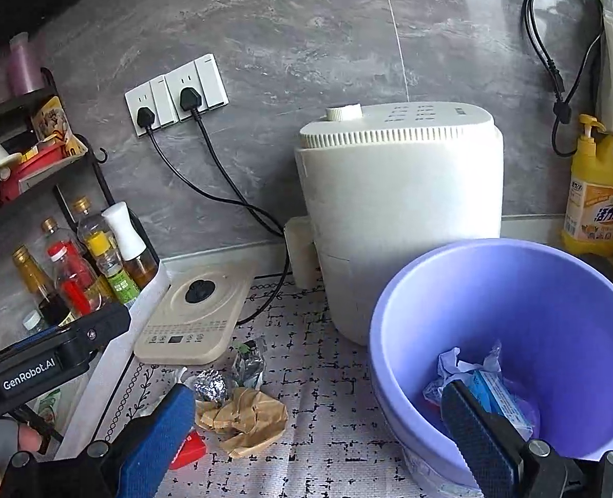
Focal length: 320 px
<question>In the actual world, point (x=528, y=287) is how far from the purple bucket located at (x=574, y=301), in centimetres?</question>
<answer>4.5 cm</answer>
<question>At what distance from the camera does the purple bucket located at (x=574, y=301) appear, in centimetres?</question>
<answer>18.2 cm</answer>
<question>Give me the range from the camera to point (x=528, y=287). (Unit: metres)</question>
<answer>0.217 m</answer>
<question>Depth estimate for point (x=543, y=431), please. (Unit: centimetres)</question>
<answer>19.0 cm</answer>
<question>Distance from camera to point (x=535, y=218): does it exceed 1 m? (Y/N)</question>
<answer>N</answer>
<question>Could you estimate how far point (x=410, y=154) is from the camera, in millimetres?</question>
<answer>222 mm</answer>
